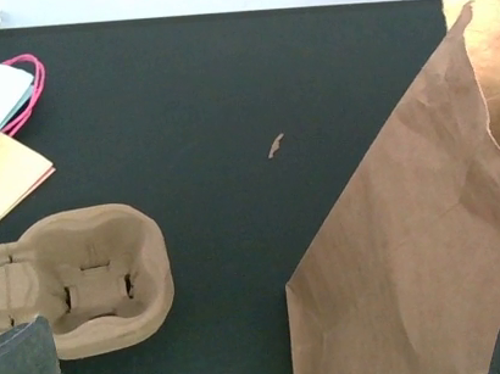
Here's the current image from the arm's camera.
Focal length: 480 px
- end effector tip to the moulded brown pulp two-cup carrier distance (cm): 32
